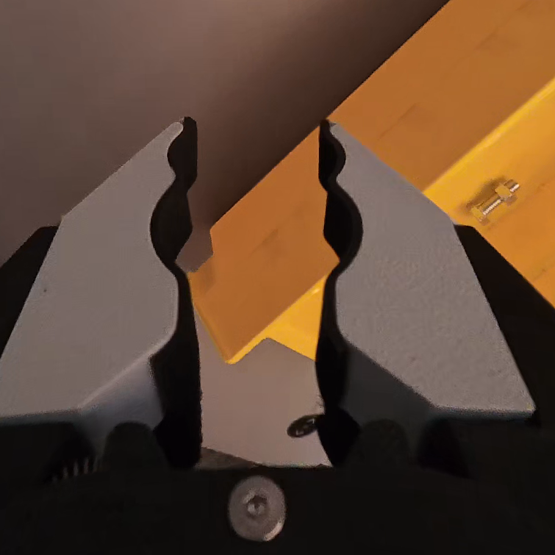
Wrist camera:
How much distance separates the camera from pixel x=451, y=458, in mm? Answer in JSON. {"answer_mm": 67}
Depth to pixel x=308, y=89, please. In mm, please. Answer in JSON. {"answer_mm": 258}
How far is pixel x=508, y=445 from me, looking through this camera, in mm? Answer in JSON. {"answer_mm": 66}
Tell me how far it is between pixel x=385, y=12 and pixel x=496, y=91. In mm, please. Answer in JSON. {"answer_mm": 86}
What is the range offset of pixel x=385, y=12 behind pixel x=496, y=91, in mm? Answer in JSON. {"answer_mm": 47}
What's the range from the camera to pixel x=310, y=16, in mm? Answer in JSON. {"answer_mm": 227}
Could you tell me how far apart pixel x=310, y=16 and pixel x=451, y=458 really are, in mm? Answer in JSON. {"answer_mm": 223}
